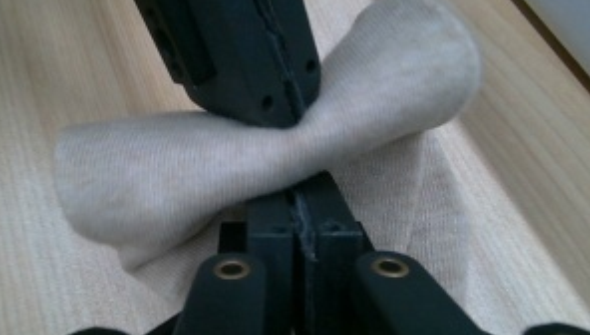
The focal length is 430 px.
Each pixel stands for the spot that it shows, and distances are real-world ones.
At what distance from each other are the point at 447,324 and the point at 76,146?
0.207 feet

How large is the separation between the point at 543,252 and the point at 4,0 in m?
0.189

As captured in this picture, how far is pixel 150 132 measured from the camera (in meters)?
0.072

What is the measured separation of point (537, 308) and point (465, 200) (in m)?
0.033

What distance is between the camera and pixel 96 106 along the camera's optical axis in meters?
0.129

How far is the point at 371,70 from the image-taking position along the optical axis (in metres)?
0.076

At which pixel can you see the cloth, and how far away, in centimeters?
(156,176), 6.9 centimeters

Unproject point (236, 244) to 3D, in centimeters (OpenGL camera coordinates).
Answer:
(-1.0, -1.3, -7.5)

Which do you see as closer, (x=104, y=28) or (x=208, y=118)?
(x=208, y=118)

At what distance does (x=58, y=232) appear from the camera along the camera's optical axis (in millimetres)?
114

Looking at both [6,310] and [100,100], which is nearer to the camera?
[6,310]

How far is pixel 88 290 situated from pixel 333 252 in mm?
77

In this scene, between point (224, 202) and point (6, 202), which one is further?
point (6, 202)

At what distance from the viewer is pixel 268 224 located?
68mm

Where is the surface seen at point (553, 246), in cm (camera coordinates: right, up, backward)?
(7.1, -2.2, -12.9)

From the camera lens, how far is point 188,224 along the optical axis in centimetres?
7.2

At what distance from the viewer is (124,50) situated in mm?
138

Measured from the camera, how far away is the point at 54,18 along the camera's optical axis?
0.140 m
